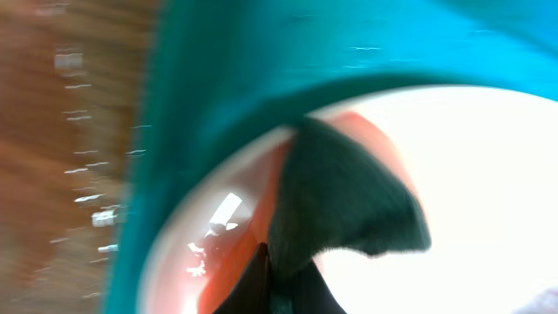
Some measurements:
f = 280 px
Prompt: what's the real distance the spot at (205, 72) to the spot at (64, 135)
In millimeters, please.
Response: about 55mm

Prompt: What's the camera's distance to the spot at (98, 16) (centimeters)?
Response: about 8.1cm

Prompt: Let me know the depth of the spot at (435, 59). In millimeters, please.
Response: about 86mm

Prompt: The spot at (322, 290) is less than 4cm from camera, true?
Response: no

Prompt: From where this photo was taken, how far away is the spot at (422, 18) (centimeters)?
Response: about 8.2cm

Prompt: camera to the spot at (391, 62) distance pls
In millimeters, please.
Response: about 86mm

